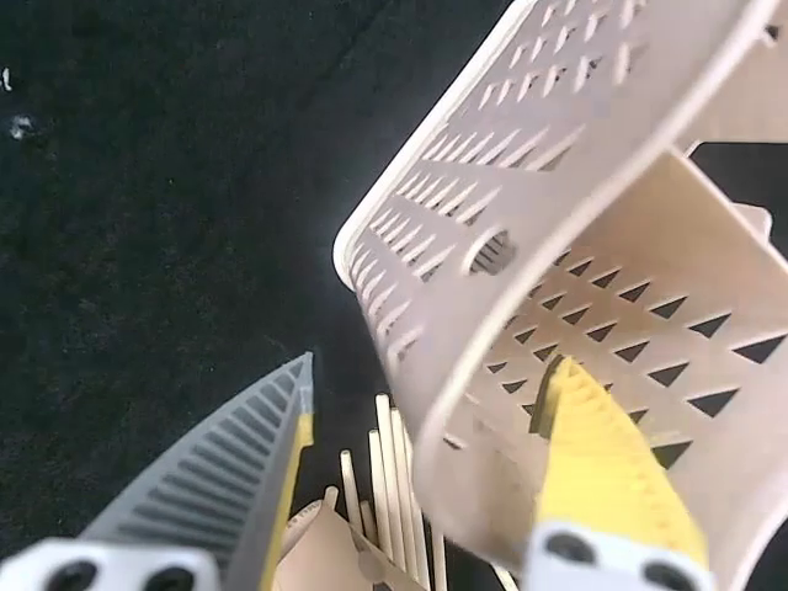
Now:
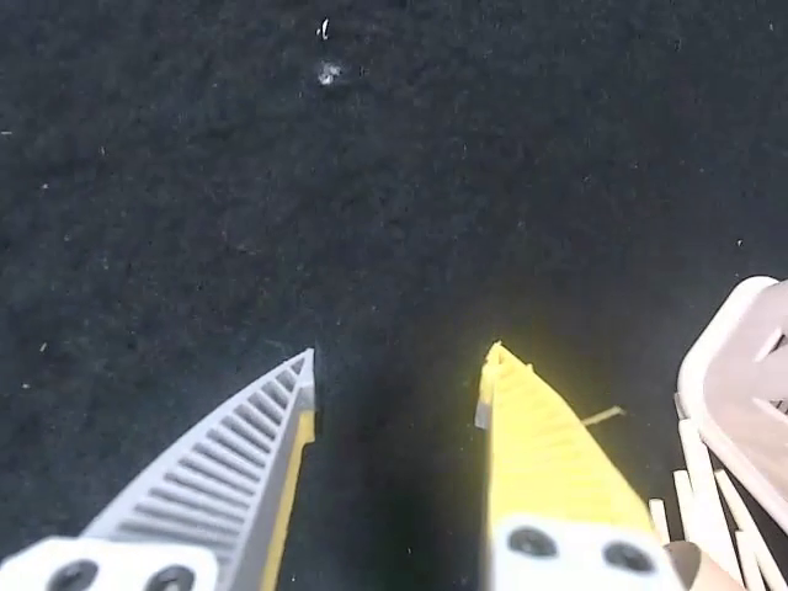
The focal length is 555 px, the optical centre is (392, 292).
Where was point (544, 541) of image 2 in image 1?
on the gripper
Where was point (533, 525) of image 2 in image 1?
on the gripper
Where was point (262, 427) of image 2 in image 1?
on the gripper
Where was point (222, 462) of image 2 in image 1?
on the gripper
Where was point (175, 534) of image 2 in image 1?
on the gripper
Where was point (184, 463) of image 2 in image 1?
on the gripper
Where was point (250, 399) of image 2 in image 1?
on the gripper
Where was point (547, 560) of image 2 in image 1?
on the gripper
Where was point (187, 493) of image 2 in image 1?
on the gripper
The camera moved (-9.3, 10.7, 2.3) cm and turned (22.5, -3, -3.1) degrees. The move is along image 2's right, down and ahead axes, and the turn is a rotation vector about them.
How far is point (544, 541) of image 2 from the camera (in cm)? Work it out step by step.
Same point in image 1: it moves with the camera, so can't triangulate
Estimated depth ≈ 7.8 cm
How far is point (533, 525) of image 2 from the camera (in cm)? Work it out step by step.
Same point in image 1: it moves with the camera, so can't triangulate
Estimated depth ≈ 7.9 cm
